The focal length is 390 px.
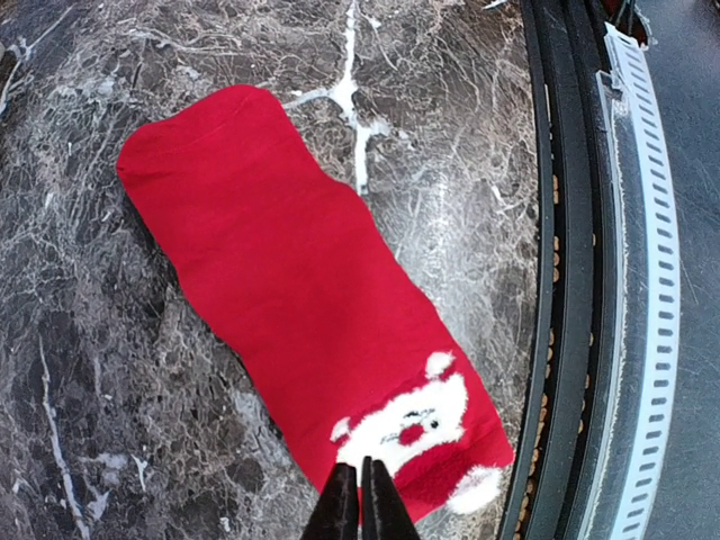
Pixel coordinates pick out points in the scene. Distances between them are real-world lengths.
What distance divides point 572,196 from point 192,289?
202 millimetres

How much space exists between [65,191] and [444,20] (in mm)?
239

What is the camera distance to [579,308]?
0.184m

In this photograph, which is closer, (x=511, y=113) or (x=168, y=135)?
(x=168, y=135)

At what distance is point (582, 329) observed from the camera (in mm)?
183

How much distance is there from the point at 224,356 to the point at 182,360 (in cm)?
1.9

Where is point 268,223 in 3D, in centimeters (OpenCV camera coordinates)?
(-3.3, -1.9, 15.0)

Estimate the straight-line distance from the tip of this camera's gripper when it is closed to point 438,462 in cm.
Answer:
8.1

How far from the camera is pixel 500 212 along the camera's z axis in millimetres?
185

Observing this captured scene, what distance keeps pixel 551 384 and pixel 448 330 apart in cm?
7.6

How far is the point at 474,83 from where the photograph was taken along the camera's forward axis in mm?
196

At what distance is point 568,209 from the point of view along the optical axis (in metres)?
0.192

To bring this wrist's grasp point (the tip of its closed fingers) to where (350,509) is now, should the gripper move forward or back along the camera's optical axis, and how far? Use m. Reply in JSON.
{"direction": "back", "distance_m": 0.023}

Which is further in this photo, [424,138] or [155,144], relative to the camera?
[424,138]

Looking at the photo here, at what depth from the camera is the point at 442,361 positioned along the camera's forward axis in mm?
153

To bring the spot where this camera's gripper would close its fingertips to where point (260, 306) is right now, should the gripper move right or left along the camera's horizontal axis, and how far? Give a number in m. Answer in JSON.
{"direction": "left", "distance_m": 0.038}

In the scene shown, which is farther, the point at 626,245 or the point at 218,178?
the point at 626,245

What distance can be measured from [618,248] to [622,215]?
0.067 feet

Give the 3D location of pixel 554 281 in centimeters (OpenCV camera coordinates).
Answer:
(10.7, 0.5, 18.5)

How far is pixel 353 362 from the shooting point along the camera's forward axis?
150 mm

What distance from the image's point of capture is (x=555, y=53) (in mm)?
212

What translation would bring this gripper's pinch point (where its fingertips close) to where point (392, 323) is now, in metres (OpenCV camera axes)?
(0.014, -0.031, 0.060)

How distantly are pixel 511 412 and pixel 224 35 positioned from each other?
251 mm

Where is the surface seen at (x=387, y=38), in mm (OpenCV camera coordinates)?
(21, -133, 193)

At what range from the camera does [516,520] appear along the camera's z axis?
0.162 metres
